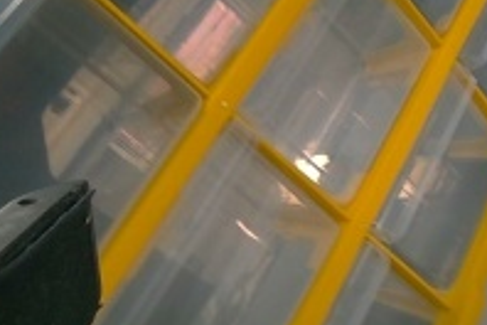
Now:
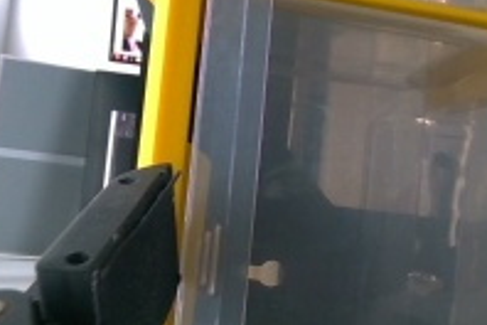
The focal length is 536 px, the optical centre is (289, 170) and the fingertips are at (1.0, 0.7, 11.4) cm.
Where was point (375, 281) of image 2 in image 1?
[6, 132]
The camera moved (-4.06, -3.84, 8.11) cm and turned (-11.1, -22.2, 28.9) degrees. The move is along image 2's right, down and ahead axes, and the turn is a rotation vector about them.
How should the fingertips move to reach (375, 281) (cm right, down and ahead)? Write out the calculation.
In image 1: (6, 132)
Lens distortion: small
Corrected for the turn = (6, 132) rotated by (11.1, 22.2, -28.9) degrees = (218, 119)
Disparity in y = 119 - 281 = -162 px
Pixels from centre = 119 - 170 = -51 px
Depth = (focal length · move down - pixels from centre · move ahead) / disparity = (536 · (-3.84) - (-51) · 8.11) / (-162) = (-2058.24 - (-413.61)) / (-162) = -1644.63 / (-162) = 10.2 cm
Right of the camera = (x - centre x) · depth / focal length = (375 - 289) · 10.2 / 536 = 1.6 cm
Down from the camera = (y - centre y) · depth / focal length = (281 - 170) · 10.2 / 536 = 2.1 cm
From the fingertips = (right, down, depth) - fingertips = (1.6, 2.1, 10.2) - (1.0, 0.7, 11.4) = (0.6, 1.4, -1.2) cm
Between the fingers? yes
